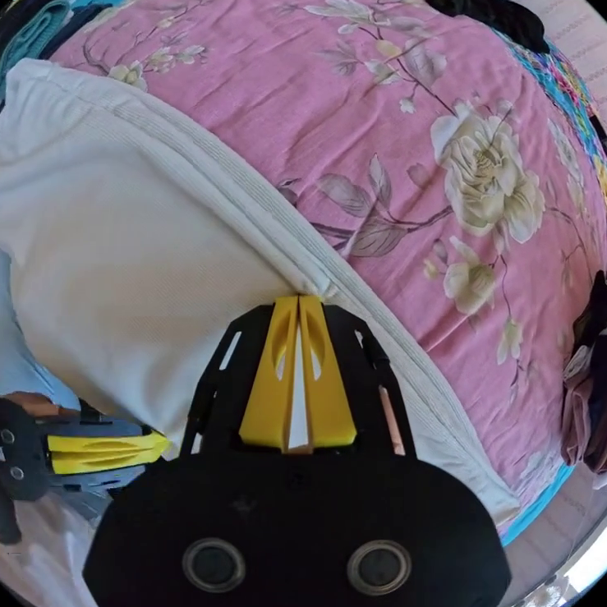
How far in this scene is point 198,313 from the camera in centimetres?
18.2

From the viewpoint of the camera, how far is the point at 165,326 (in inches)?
7.18

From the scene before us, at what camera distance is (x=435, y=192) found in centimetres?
19.7

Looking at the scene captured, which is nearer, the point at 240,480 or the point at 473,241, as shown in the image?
the point at 240,480

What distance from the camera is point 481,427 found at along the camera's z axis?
21.9 centimetres

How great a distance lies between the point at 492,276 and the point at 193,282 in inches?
11.63

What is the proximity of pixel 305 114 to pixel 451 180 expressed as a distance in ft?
0.549

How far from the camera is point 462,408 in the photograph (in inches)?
8.23

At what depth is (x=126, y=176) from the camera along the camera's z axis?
16.1 centimetres

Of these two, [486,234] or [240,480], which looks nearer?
[240,480]

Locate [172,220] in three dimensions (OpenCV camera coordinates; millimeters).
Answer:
(-114, -72, 174)

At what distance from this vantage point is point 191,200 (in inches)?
6.79

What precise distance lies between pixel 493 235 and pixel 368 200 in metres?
0.153

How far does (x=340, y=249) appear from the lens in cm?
19.3

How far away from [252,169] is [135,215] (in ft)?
0.386

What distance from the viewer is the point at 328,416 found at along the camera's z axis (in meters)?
0.066

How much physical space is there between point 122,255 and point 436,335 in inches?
12.07

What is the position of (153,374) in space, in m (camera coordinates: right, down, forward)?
(-0.142, 0.069, 0.186)

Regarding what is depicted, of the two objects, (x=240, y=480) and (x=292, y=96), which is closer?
(x=240, y=480)

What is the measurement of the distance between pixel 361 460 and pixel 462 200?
10.35 inches

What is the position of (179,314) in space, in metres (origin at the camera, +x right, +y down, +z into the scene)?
(-0.107, 0.010, 0.182)
